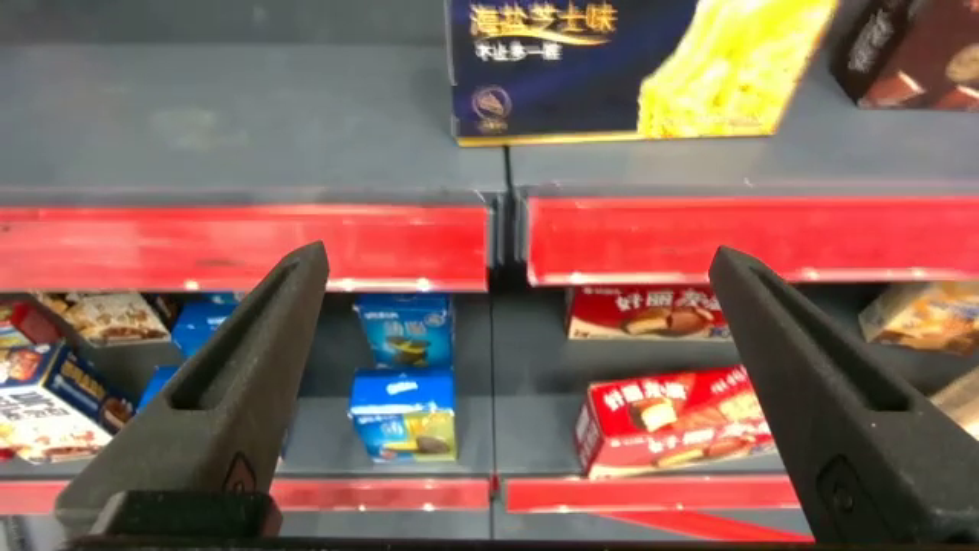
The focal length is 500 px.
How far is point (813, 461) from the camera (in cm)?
8.5
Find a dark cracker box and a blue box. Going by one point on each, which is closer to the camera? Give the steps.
Dark cracker box: at (906, 63), depth ≈ 24.4 cm
Blue box: at (406, 320), depth ≈ 54.6 cm
Depths: 24.4 < 54.6
Answer: dark cracker box
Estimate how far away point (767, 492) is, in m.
0.548
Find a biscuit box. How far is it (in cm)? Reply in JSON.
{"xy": [664, 421], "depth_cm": 46.9}
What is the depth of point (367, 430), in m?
0.484
